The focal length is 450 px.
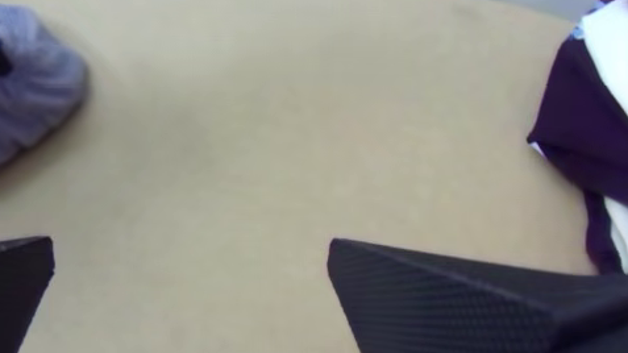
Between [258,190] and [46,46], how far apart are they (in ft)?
0.749

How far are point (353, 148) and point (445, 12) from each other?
212mm

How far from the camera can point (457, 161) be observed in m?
0.350

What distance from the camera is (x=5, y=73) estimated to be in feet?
0.941

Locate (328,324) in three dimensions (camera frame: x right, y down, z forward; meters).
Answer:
(0.013, 0.094, 0.281)

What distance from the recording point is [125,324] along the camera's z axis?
0.897ft

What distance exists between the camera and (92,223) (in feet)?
1.029

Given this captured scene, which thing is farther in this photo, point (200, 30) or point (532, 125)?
point (200, 30)

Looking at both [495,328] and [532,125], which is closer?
[495,328]

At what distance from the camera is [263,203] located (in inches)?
12.90

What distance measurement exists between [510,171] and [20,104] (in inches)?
15.97

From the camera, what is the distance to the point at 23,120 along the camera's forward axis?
322 mm

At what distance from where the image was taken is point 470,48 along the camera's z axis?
422 millimetres

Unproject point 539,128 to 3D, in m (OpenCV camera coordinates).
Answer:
(0.186, -0.033, 0.334)

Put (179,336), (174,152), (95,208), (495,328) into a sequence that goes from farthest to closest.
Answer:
(174,152) → (95,208) → (179,336) → (495,328)

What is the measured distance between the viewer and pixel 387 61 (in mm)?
411

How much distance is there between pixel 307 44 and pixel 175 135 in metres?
0.156

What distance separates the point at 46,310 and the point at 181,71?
9.69 inches

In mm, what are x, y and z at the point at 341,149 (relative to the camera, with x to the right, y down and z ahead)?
(22, -21, 355)

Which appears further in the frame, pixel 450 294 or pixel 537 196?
pixel 537 196

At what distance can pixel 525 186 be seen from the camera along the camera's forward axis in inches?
13.26

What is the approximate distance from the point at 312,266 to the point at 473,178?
0.143 metres

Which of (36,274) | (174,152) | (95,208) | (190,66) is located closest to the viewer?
(36,274)
